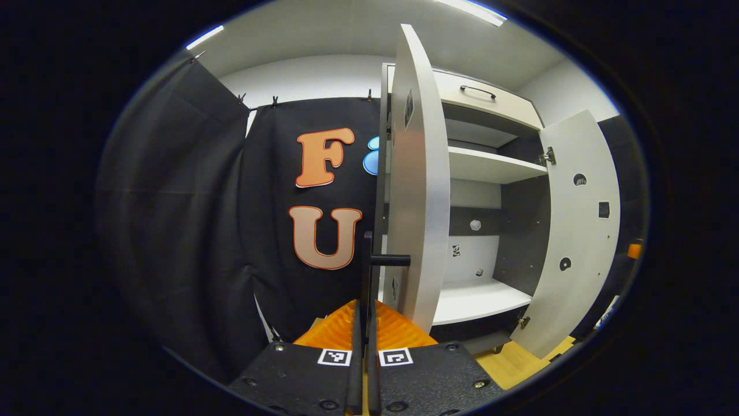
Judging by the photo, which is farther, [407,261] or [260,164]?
[260,164]

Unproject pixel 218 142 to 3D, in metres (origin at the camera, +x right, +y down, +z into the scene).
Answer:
(-0.611, -0.318, 0.516)

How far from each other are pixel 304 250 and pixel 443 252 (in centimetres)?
61.2

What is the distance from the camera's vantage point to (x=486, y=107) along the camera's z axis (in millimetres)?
179

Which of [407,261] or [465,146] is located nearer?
[407,261]

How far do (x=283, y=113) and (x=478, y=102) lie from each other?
0.73 meters

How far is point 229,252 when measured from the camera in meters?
0.58

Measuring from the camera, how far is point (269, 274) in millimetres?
630

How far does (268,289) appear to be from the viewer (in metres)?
0.63

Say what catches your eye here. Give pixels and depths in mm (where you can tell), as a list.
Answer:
- white bottom shelf (479, 300)
- back panel (476, 225)
- dark handle (478, 91): 183 mm
- double-door shoe cabinet (491, 167)

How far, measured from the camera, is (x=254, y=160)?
0.62m

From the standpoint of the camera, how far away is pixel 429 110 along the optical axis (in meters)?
0.08

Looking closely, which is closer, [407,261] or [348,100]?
[407,261]

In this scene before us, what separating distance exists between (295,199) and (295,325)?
633 mm

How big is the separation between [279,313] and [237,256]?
1.109 feet

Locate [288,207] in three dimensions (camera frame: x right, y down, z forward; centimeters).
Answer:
(-28.5, -1.6, 62.0)

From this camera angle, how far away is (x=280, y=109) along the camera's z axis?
617mm

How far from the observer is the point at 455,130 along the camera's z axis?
0.879ft
